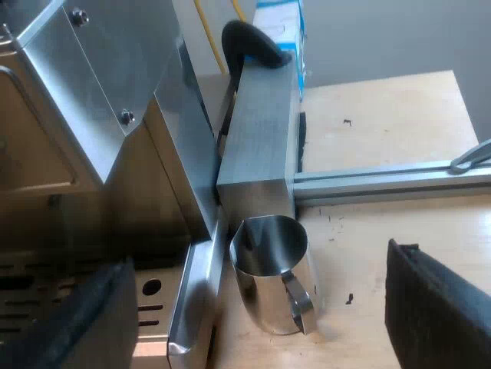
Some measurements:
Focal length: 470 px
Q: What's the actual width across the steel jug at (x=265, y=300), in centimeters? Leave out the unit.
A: 6.7
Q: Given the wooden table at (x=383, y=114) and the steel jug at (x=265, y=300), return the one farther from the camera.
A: wooden table
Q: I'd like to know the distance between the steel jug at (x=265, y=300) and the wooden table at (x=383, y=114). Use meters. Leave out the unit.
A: 0.357
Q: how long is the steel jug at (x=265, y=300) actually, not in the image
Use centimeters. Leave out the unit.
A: 11.3
